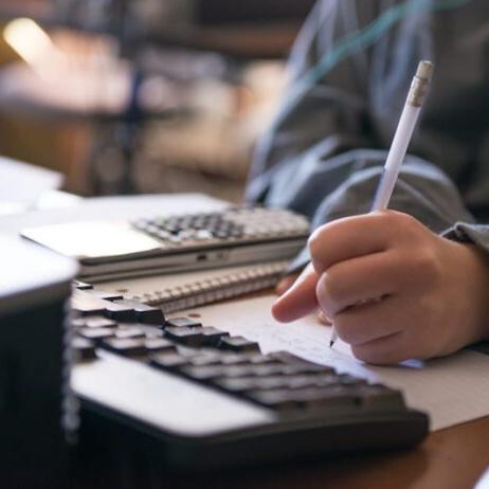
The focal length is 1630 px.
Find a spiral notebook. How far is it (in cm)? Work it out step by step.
Location: (198, 286)
Edges: (96, 288), (283, 273)
Apparent span = √((283 - 96)² + (288 - 273)²) = 188 px
Physical span ≈ 11.7 cm
Distance from the camera = focal length × physical span / apparent span = 1630 × 11.7 / 188 = 101.4 cm
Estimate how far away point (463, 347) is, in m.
0.956
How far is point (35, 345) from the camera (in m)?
0.709
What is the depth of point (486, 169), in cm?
124.7
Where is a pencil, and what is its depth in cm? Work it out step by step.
Location: (400, 141)
Edges: (330, 346), (428, 60)
Apparent span = √((428 - 330)² + (346 - 60)²) = 302 px
Physical span ≈ 17.4 cm
Distance from the camera = focal length × physical span / apparent span = 1630 × 17.4 / 302 = 93.9 cm
